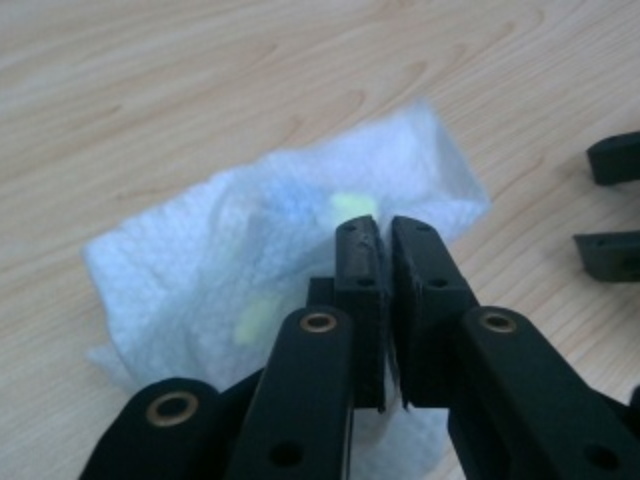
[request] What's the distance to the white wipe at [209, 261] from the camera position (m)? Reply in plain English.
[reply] The camera sees the white wipe at [209, 261] at a depth of 0.159 m.
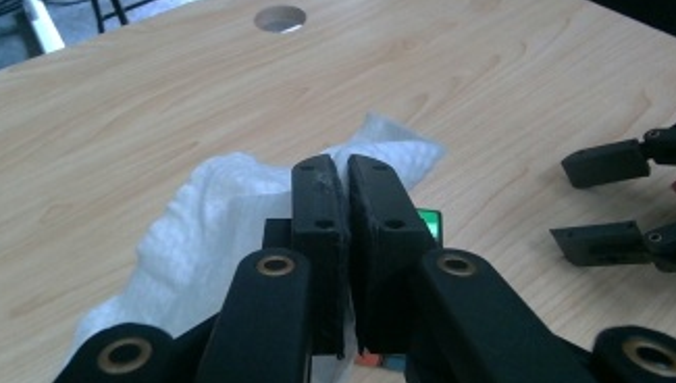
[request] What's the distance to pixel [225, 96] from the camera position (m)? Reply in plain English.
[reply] The camera sees pixel [225, 96] at a depth of 0.349 m.
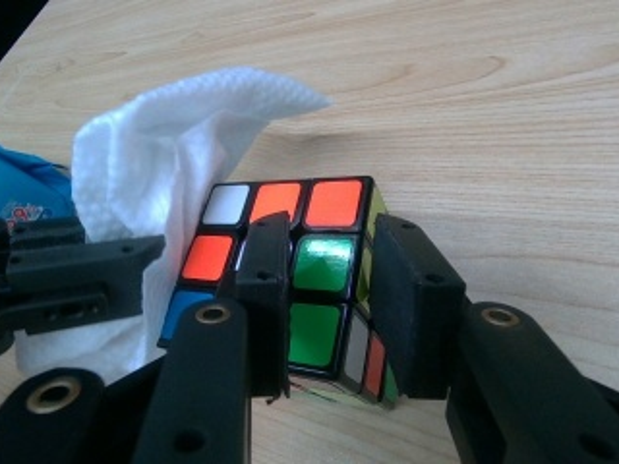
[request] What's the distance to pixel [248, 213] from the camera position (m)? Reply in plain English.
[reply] The camera sees pixel [248, 213] at a depth of 0.112 m.
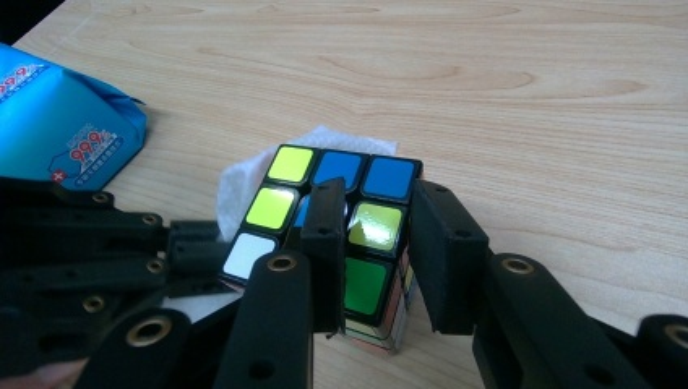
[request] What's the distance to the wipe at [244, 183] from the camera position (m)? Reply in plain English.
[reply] The camera sees the wipe at [244, 183] at a depth of 0.134 m.
